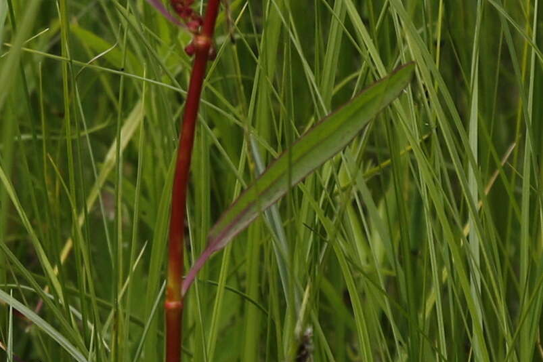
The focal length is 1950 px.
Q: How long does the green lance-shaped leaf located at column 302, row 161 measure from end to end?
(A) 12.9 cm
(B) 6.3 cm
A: (B)
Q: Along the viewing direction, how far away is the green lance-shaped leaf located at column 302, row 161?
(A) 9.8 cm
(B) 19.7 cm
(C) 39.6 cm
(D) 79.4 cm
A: (C)
